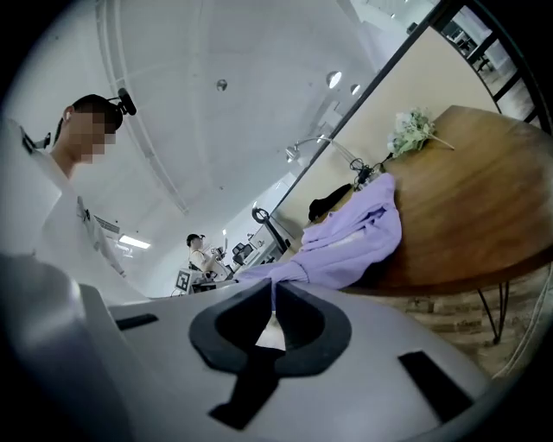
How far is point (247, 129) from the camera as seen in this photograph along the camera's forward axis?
323.3 centimetres

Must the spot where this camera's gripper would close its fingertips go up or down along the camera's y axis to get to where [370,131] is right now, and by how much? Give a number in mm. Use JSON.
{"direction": "up", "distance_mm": 425}

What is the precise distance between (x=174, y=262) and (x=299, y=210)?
179.61 inches

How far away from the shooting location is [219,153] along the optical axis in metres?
3.249

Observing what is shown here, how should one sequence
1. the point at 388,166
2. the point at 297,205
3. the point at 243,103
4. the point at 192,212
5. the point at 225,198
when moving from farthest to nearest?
1. the point at 225,198
2. the point at 192,212
3. the point at 243,103
4. the point at 297,205
5. the point at 388,166

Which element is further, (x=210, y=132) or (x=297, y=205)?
(x=210, y=132)

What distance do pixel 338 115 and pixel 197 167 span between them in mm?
5659

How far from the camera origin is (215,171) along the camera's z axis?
362.2 cm

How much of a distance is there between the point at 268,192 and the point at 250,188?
826mm

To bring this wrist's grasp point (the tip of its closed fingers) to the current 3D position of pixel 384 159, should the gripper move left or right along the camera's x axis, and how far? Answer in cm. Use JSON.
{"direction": "right", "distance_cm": 50.0}

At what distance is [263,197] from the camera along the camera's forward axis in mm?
5479

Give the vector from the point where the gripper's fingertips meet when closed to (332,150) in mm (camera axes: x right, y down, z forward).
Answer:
(308, -403, 517)

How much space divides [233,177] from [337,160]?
167.09 inches

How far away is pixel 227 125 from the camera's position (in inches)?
107.91

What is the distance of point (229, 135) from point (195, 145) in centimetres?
91.7

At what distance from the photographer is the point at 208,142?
275.5 centimetres

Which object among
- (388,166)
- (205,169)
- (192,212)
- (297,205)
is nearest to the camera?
(388,166)

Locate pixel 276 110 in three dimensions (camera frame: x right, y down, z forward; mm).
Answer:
(30, -3099, 3231)

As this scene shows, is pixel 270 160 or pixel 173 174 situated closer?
pixel 173 174

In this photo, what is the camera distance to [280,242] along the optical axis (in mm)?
1101

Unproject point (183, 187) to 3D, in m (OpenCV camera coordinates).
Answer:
(-2.615, -0.800, 3.204)

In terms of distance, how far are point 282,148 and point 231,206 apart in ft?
10.177

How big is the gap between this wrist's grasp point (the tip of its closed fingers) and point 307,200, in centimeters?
93.0

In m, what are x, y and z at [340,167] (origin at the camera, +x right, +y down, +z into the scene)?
(0.352, -0.269, 0.650)

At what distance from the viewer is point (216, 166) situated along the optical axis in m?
3.498

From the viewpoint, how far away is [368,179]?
43.7 cm

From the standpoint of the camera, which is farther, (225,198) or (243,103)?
(225,198)
